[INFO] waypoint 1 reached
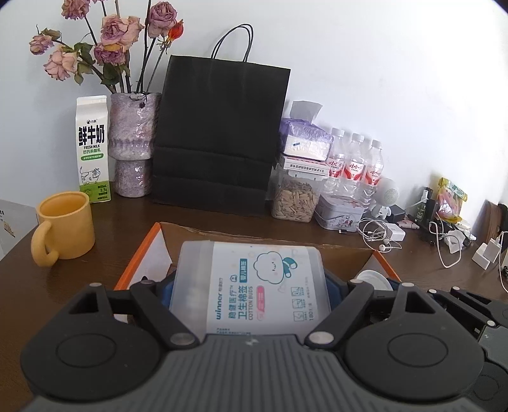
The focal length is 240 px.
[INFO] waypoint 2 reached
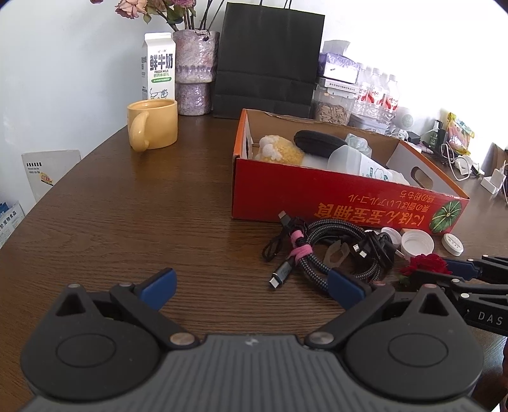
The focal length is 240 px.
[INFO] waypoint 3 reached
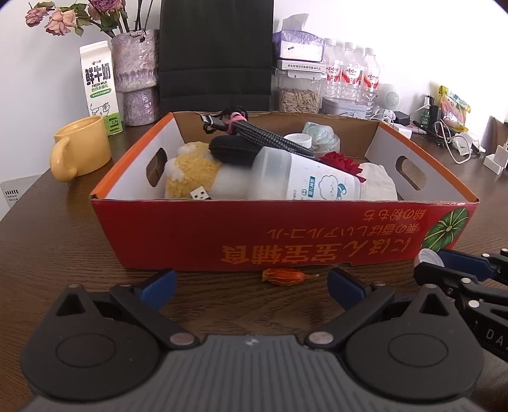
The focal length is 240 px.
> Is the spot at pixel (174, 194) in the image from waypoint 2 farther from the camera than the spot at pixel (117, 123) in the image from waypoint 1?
No.
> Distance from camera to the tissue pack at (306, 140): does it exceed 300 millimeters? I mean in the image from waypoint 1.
Yes.
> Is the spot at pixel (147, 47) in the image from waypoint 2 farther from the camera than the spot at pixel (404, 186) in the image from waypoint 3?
Yes.
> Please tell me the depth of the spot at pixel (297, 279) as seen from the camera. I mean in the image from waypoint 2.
199 millimeters.
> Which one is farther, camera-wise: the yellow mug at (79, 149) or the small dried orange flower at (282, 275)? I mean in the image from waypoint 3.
The yellow mug.
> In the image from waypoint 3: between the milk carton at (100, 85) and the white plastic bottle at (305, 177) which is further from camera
The milk carton.
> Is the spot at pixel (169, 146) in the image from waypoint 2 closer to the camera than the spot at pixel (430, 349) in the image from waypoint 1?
No.
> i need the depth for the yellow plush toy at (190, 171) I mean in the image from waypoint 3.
197 millimeters.
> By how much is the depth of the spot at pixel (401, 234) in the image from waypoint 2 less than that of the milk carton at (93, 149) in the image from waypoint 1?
143 millimeters.
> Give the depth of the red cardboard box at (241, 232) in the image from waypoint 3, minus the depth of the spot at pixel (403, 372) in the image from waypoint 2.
110 millimeters.
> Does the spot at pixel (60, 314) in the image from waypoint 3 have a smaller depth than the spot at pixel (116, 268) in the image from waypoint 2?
Yes.
